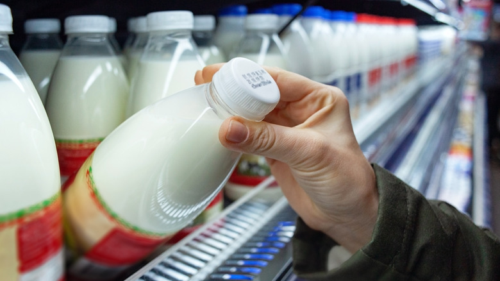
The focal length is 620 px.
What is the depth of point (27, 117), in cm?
37.3
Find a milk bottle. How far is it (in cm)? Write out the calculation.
Pixel: (159, 169)
Edges: (69, 271), (259, 67)
Apparent span = sqrt((259 - 69)**2 + (271 - 67)**2) = 279 px
Actual span ~ 18.2 cm
Distance = focal length * actual span / apparent span = 620 * 18.2 / 279 = 40.4 cm
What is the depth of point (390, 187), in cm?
48.7
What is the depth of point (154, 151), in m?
0.404
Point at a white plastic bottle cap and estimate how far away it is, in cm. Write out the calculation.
Pixel: (247, 88)
Edges: (221, 67), (272, 109)
Apparent span = sqrt((272 - 221)**2 + (109 - 67)**2) = 66 px
Actual span ~ 4.1 cm
Distance = focal length * actual span / apparent span = 620 * 4.1 / 66 = 38.5 cm
